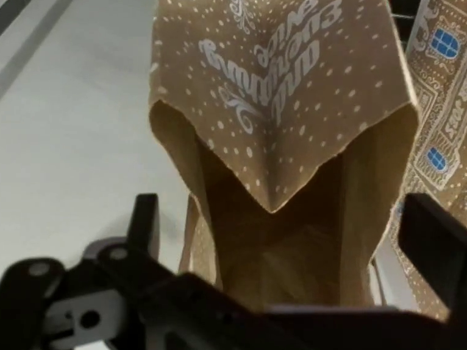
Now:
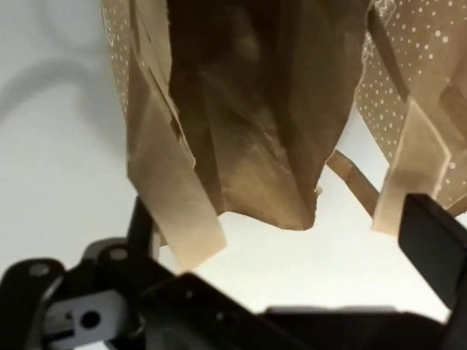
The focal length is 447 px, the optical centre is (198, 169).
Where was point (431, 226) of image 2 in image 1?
on the gripper
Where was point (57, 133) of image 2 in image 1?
hidden
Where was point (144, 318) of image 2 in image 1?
on the gripper
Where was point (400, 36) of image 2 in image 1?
hidden
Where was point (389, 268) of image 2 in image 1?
out of view
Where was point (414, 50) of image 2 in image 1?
hidden
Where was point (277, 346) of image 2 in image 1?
on the gripper
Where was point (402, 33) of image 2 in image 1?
hidden
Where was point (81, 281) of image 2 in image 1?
on the gripper
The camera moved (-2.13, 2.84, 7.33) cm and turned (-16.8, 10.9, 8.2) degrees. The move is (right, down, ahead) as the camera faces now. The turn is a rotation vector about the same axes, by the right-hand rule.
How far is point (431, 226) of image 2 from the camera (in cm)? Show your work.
Same point in image 1: it moves with the camera, so can't triangulate
Depth by eye ≈ 14.0 cm
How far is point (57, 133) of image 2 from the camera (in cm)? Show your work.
Same point in image 1: hidden, so can't triangulate
Depth by eye ≈ 52.7 cm
